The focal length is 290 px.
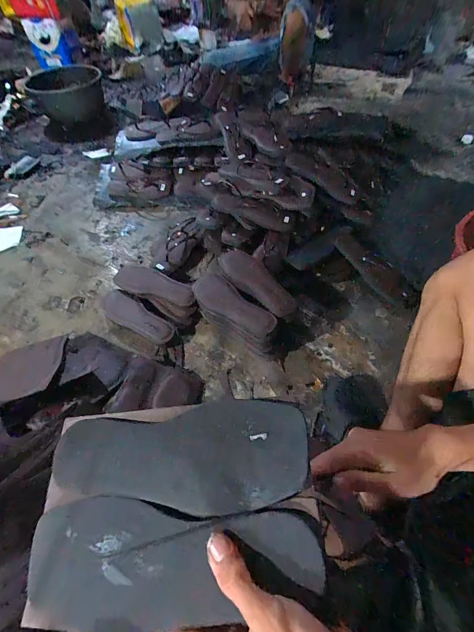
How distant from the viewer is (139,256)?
3.078ft

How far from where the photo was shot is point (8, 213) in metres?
1.071

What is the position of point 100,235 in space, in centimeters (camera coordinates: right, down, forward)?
(-47.1, -27.9, 101.0)

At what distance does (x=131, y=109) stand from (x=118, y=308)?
1348 mm

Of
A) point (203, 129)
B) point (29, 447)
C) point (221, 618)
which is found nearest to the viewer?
point (221, 618)

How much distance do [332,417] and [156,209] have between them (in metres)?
0.917

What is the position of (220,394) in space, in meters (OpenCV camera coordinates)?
(-0.038, 0.181, 0.676)

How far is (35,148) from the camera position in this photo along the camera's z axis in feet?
4.680

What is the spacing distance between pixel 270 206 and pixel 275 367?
0.491 m

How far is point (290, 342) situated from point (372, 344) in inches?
8.10

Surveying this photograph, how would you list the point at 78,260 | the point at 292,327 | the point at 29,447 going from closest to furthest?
the point at 29,447 < the point at 292,327 < the point at 78,260

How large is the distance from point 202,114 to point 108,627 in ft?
6.240

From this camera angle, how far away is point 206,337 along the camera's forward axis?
755 mm

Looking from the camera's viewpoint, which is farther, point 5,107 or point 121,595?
point 5,107

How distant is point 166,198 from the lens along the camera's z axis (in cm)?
108.4

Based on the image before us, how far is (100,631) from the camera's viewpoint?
0.215 metres

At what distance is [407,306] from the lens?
0.770m

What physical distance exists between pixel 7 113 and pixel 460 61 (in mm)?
2664

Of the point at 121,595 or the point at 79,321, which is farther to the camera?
the point at 79,321

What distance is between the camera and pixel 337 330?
2.484 ft

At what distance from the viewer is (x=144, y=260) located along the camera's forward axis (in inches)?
36.38

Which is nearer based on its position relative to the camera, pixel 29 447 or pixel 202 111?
pixel 29 447

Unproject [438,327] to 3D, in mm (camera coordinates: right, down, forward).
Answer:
(316, 19, 460)
